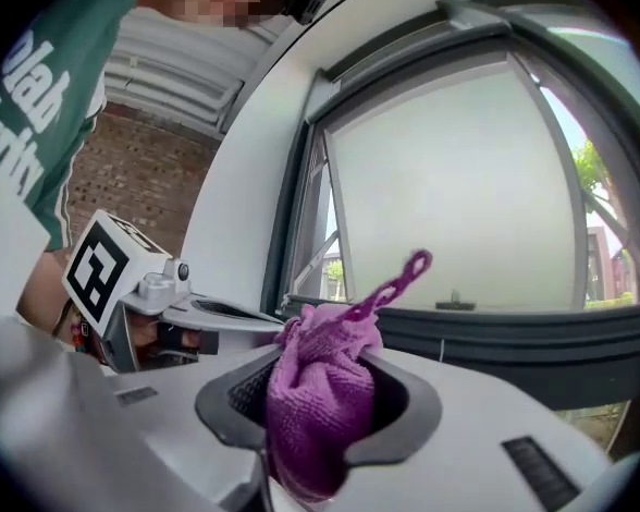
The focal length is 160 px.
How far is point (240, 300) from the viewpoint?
1.583 feet

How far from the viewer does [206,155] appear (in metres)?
1.263

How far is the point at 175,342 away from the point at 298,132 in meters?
0.852

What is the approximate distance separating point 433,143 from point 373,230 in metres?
0.360

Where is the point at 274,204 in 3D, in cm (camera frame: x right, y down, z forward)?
(-16.9, -19.5, 59.1)

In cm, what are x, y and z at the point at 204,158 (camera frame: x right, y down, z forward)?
(-110.2, -93.9, 125.3)

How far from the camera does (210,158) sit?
129.5cm

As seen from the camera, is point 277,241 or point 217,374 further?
point 277,241

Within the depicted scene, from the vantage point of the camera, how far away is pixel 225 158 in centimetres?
46.3

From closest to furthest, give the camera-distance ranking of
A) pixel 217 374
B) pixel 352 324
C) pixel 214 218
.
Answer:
pixel 217 374 → pixel 352 324 → pixel 214 218

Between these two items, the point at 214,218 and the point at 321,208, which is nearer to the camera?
the point at 214,218

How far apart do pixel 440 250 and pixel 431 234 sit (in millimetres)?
52

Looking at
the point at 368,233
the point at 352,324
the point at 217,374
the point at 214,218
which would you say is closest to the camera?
the point at 217,374

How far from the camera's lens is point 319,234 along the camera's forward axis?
651 mm

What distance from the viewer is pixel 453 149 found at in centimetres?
36.6

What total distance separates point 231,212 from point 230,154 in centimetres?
21.3

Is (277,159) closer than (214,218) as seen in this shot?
No

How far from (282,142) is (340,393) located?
0.804m

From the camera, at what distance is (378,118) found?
547mm

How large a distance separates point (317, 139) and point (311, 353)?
0.825m

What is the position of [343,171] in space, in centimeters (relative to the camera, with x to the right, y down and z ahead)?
(10.2, -37.1, 67.3)

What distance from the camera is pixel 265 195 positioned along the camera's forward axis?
1.849ft

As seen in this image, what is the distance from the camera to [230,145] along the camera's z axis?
1.544 ft
